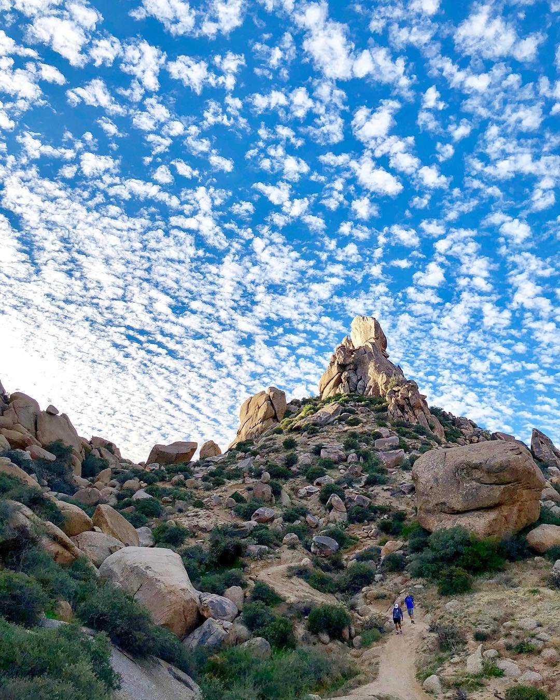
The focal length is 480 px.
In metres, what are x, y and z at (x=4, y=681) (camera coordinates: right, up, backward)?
(-3.43, -4.12, -6.02)

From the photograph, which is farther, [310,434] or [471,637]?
[310,434]

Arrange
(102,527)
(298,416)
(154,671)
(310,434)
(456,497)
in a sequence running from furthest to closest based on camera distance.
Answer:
1. (298,416)
2. (310,434)
3. (456,497)
4. (102,527)
5. (154,671)

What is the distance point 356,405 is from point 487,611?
132 ft

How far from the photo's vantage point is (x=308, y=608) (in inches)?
704

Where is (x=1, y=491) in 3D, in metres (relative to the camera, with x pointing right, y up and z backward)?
(-9.29, -4.72, -16.11)

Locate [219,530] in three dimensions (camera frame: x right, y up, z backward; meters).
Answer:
(-3.07, -9.08, -24.38)

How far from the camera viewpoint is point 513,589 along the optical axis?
17.8 metres

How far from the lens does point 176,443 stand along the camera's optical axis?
5150 centimetres

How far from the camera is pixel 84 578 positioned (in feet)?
42.5

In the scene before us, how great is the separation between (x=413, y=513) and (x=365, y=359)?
39001mm

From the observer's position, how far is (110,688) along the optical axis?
25.5 ft

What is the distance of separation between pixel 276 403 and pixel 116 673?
53955mm

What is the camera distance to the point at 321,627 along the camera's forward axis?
55.5 ft

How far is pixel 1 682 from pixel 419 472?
22.7 metres

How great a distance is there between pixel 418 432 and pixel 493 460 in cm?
2453

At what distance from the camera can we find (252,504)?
2952cm

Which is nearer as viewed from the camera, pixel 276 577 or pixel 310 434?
pixel 276 577

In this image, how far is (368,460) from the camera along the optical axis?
3900 centimetres

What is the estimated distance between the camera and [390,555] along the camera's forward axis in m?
23.2

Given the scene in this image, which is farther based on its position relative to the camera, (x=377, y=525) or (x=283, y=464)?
(x=283, y=464)

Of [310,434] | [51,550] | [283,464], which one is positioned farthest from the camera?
[310,434]

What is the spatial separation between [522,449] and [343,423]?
27.3 metres
